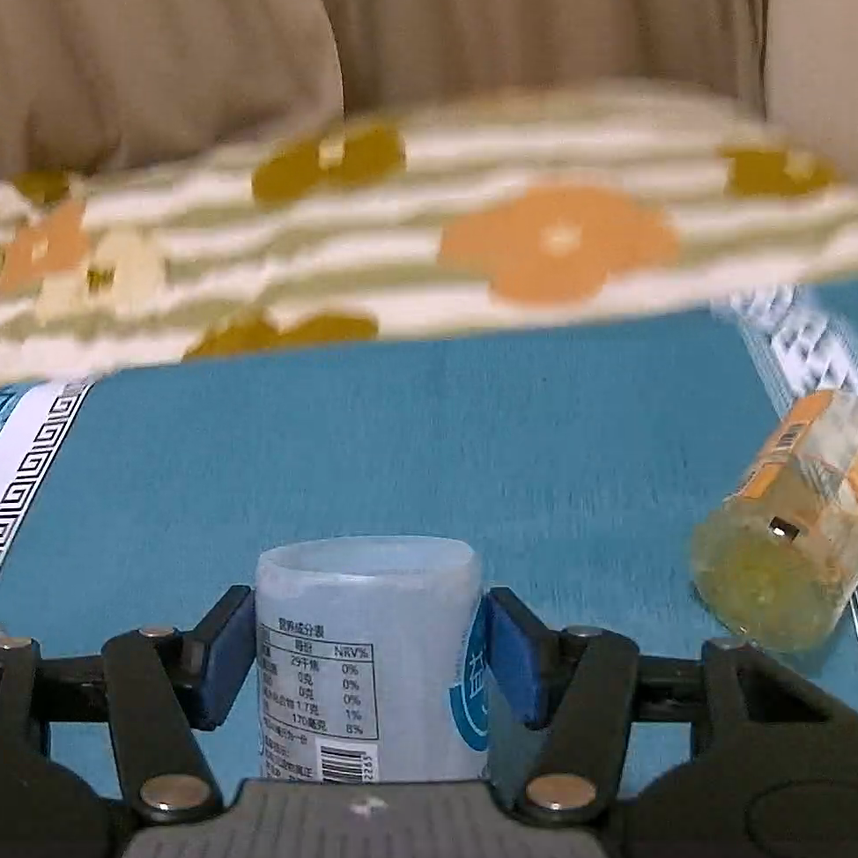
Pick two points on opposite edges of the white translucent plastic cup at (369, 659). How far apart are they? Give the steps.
Physical span ≈ 4.3 cm
Edges: (258, 663), (483, 656)
Span in pixels = √((483 - 258)² + (663 - 656)²) = 225 px
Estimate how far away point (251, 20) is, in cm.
107.2
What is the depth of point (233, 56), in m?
1.135
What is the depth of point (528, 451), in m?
0.283
